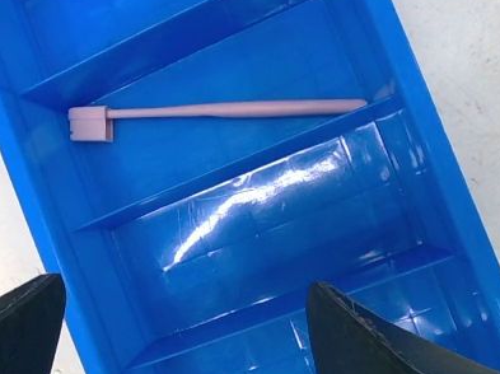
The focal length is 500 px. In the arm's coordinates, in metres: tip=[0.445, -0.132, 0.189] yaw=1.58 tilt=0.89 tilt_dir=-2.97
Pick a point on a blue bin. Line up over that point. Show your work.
Blue bin: at (190, 232)
Spot straight below the gripper: (246, 256)
Gap right in the picture: about -0.036 m
Gap up in the picture: about 0.014 m
Picture right, in the arm's axes = (cos(yaw), sin(yaw)) = (cos(1.58), sin(1.58)) = (-0.009, 1.000)
Picture up, in the arm's axes = (-sin(yaw), cos(yaw)) = (-1.000, -0.009)
Move = gap right * picture right + gap up * picture up = -0.036 * (-0.009, 1.000) + 0.014 * (-1.000, -0.009) = (-0.014, -0.036) m
Target = tip + move = (0.445, -0.132) + (-0.014, -0.036) = (0.431, -0.168) m
Length of the move = sqrt((-0.014)^2 + (-0.036)^2) = 0.039 m
Lined up before the move (within 0.02 m)? 0.039 >= 0.02, so no
